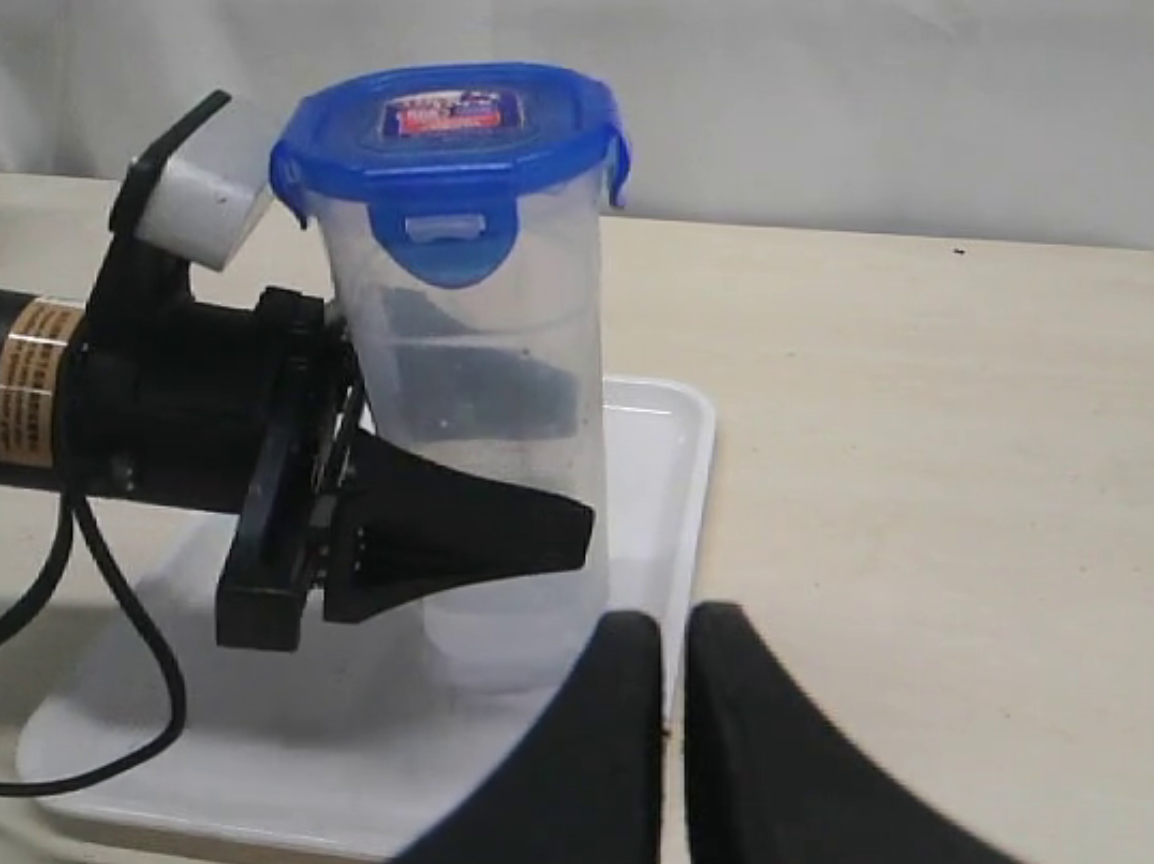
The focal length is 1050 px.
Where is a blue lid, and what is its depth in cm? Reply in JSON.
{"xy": [430, 138], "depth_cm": 25.7}
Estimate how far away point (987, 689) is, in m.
0.364
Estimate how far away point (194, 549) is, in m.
0.412
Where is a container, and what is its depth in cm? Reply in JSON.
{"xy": [453, 181], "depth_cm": 24.2}
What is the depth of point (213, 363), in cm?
27.8
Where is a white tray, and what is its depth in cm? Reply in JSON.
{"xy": [335, 749], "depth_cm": 34.0}
